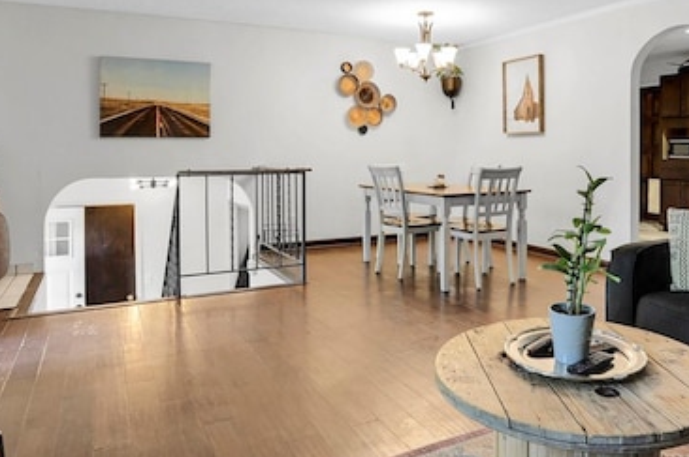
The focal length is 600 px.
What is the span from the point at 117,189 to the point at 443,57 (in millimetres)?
3470

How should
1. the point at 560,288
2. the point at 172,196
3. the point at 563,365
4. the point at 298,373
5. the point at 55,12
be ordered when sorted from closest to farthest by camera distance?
the point at 563,365 < the point at 298,373 < the point at 560,288 < the point at 55,12 < the point at 172,196

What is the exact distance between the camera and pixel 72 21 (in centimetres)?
546

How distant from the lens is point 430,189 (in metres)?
4.85

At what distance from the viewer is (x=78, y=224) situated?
6436mm

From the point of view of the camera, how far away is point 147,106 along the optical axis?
5755 mm

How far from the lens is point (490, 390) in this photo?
149 cm

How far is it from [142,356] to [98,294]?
13.1 ft

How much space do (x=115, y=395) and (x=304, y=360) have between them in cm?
87

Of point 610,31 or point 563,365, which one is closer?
point 563,365

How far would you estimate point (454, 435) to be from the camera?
7.67 ft

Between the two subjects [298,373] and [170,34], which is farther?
[170,34]

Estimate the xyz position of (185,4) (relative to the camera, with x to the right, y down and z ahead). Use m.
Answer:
(-1.36, -1.96, 5.21)

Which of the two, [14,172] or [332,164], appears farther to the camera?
[332,164]

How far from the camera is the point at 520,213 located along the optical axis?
4.73 m

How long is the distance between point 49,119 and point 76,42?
0.72m

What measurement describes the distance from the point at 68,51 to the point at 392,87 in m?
3.28

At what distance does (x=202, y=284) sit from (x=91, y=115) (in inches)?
78.8

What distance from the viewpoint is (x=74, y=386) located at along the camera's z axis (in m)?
2.97

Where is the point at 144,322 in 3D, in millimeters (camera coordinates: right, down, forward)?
(-1222, 565, 3973)

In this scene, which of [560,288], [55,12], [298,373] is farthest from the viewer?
[55,12]

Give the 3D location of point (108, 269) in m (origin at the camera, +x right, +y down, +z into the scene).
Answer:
(-2.51, 0.41, 6.88)

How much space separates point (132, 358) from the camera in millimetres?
3331
